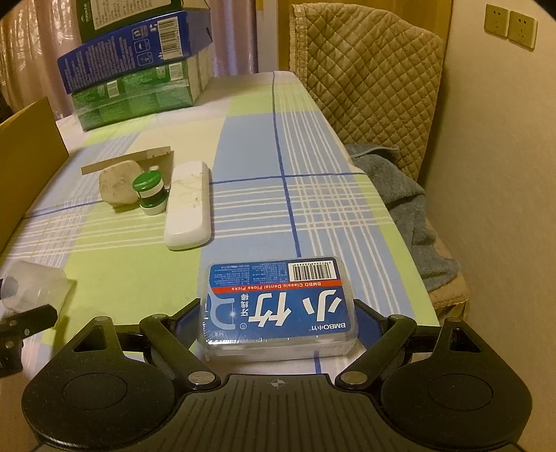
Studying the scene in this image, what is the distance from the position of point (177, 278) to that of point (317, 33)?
0.565 meters

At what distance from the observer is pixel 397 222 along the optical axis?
559 millimetres

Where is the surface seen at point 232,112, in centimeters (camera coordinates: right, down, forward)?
(-7.2, -20.6, 37.8)

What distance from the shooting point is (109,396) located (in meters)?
0.043

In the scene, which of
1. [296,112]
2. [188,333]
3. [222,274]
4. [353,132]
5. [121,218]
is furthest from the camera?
[353,132]

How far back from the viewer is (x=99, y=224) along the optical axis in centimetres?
22.4

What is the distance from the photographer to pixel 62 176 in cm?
29.6

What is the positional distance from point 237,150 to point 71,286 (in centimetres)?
23.5

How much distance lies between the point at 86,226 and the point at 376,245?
0.931ft

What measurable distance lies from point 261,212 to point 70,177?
31.7 cm

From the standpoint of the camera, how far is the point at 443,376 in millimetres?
50

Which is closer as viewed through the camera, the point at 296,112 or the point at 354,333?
the point at 354,333

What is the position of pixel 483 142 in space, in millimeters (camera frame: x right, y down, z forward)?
(533, -254, 478)

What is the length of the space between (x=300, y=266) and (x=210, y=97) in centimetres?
44.0

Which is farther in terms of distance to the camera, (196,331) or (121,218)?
(121,218)

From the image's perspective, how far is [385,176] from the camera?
0.543 metres

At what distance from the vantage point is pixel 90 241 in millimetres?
208

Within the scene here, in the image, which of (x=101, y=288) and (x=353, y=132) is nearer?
(x=101, y=288)

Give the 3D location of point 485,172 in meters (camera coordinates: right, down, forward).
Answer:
(0.539, -0.176, 0.496)

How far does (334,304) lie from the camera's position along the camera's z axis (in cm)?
11.8

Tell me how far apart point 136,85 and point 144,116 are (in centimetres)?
6.7

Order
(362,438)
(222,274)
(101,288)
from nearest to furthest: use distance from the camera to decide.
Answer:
1. (362,438)
2. (222,274)
3. (101,288)

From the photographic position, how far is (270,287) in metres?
0.125
